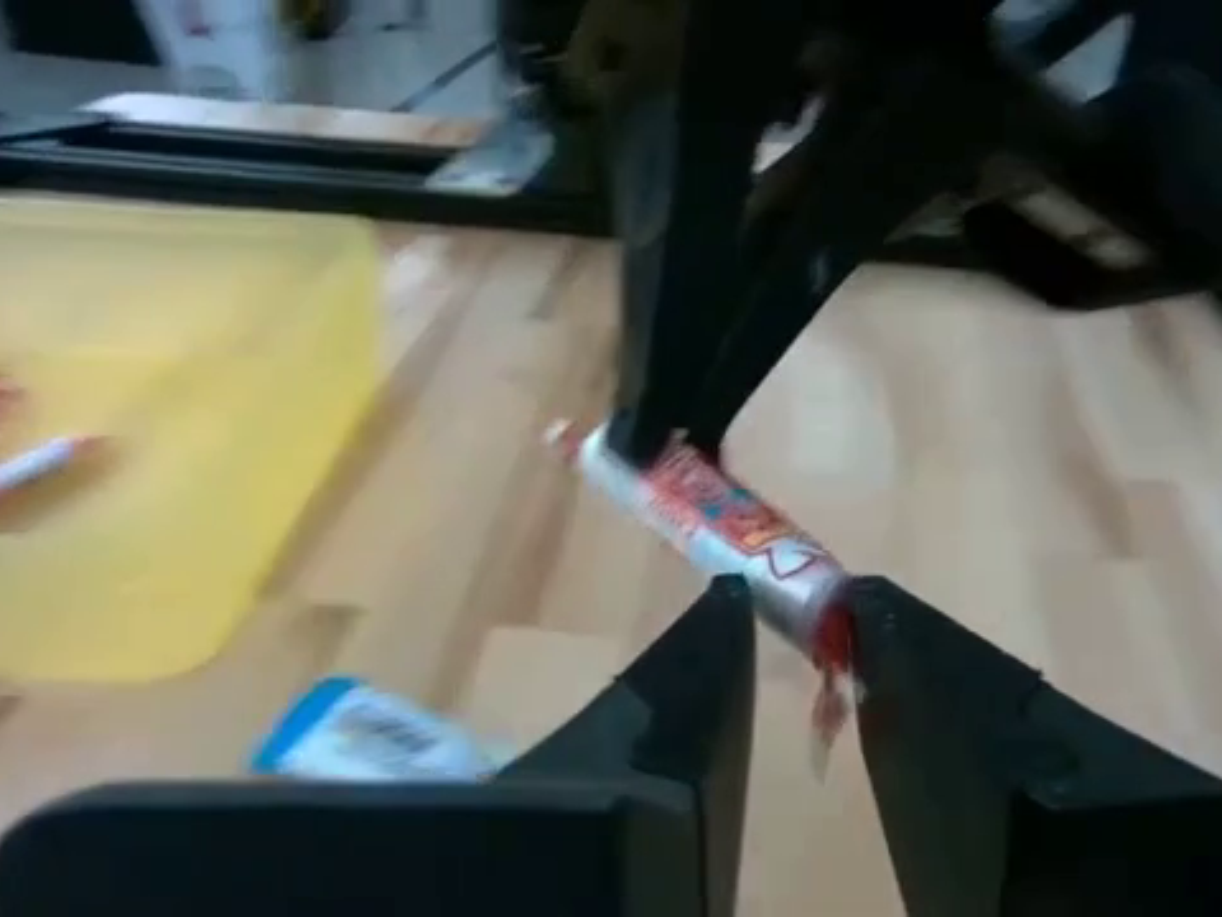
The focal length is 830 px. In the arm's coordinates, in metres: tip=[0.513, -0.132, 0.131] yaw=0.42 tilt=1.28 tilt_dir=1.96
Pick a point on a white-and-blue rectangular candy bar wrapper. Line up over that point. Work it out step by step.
White-and-blue rectangular candy bar wrapper: pixel (355, 734)
Spot straight below the gripper: (803, 609)
Error right in the image ≈ -0.099 m
Error up in the image ≈ 0.055 m, after correcting for the viewing angle (in raw pixels, the point is below the landing spot)
Image right, in the arm's axes = (cos(yaw), sin(yaw)) = (cos(0.42), sin(0.42)) = (0.913, 0.408)
Image up, in the arm's axes = (-sin(yaw), cos(yaw)) = (-0.408, 0.913)
Move = error right · image right + error up · image up = -0.099 · (0.913, 0.408) + 0.055 · (-0.408, 0.913) = (-0.113, 0.010) m
Goal = tip + move = (0.513, -0.132) + (-0.113, 0.010) = (0.400, -0.122) m
Length of the move = √((-0.113)² + 0.010²) = 0.113 m
Lined up before moving (within 0.02 m)? 0.113 ≥ 0.02, so no
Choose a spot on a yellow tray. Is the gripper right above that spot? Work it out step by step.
Yellow tray: pixel (179, 322)
Spot straight below the gripper: (803, 609)
Error right in the image ≈ -0.247 m
Error up in the image ≈ 0.255 m
Image right, in the arm's axes = (cos(yaw), sin(yaw)) = (cos(0.42), sin(0.42)) = (0.913, 0.408)
Image up, in the arm's axes = (-sin(yaw), cos(yaw)) = (-0.408, 0.913)
Move = error right · image right + error up · image up = -0.247 · (0.913, 0.408) + 0.255 · (-0.408, 0.913) = (-0.330, 0.132) m
Goal = tip + move = (0.513, -0.132) + (-0.330, 0.132) = (0.183, 0.000) m
Length of the move = √((-0.330)² + 0.132²) = 0.355 m
Lined up (within 0.02 m)? 0.355 ≥ 0.02, so no
